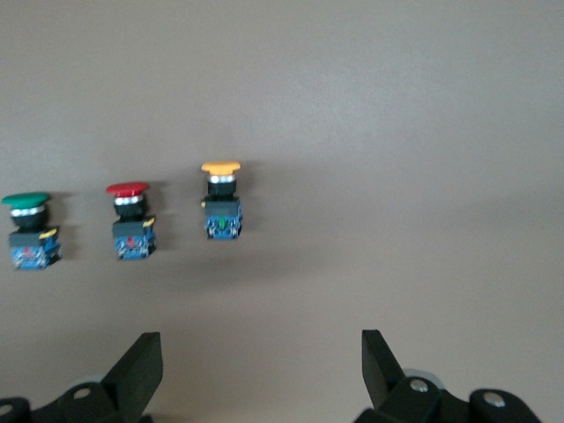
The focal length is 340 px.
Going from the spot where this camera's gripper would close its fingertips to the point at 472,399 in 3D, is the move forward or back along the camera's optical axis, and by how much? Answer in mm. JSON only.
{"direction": "back", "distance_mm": 67}

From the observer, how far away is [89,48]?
1.111 feet

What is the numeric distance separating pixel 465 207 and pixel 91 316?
0.446 meters

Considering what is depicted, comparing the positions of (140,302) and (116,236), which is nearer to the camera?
(116,236)

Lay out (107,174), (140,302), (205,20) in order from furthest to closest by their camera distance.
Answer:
(140,302) > (107,174) > (205,20)

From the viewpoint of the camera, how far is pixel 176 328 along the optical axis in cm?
40.1

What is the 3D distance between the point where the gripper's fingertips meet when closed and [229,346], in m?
0.268

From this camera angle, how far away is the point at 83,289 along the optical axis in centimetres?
39.1

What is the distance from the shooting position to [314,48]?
340 mm

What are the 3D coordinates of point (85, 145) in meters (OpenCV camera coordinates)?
(-0.211, -0.071, 0.358)

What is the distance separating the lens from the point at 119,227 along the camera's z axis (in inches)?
13.63

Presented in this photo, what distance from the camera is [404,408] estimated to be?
0.094 metres

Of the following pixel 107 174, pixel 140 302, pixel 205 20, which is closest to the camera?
pixel 205 20

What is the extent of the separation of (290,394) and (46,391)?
0.986ft

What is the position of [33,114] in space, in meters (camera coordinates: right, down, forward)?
(-0.260, -0.103, 0.351)

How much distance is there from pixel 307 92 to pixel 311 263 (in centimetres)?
18.5

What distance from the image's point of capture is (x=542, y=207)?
0.374 m

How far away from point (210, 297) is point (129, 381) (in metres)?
0.279

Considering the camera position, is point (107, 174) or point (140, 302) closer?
point (107, 174)

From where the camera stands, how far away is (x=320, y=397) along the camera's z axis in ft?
1.381

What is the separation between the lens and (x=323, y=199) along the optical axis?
371 mm

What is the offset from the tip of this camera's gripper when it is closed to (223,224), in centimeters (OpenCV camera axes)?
(-5.1, -4.8, 18.4)

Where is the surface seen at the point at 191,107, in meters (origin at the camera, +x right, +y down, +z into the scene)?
(-0.095, -0.109, 0.352)

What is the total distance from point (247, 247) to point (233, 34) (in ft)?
0.723

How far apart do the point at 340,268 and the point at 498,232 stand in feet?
0.594

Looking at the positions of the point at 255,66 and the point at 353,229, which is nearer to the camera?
the point at 255,66

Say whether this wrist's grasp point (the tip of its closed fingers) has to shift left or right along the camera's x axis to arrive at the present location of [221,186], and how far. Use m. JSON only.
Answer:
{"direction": "left", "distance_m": 0.051}
